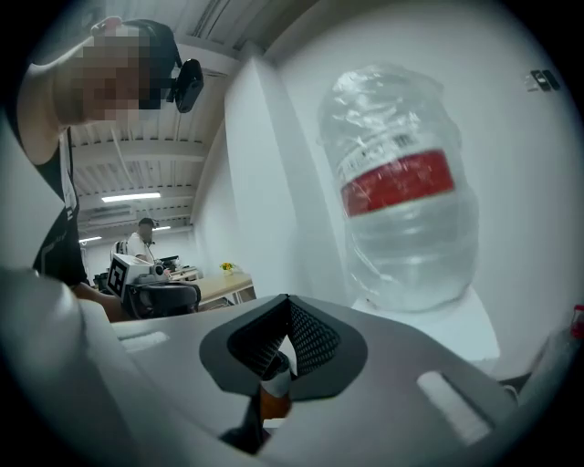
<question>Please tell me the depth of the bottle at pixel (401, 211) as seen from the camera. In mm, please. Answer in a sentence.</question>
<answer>The bottle at pixel (401, 211) sits 148 mm from the camera.</answer>
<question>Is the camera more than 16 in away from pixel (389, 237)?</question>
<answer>No.</answer>
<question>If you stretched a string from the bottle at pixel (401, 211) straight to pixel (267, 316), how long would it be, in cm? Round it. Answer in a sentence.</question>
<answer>The Euclidean distance from the bottle at pixel (401, 211) to pixel (267, 316) measures 19 cm.</answer>
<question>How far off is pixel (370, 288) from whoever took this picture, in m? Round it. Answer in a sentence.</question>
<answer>Seen from the camera, pixel (370, 288) lies at a depth of 0.22 m.</answer>
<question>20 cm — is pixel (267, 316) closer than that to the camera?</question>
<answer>Yes.</answer>
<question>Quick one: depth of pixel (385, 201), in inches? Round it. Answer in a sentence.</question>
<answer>Measured from the camera, pixel (385, 201) is 6 in away.</answer>
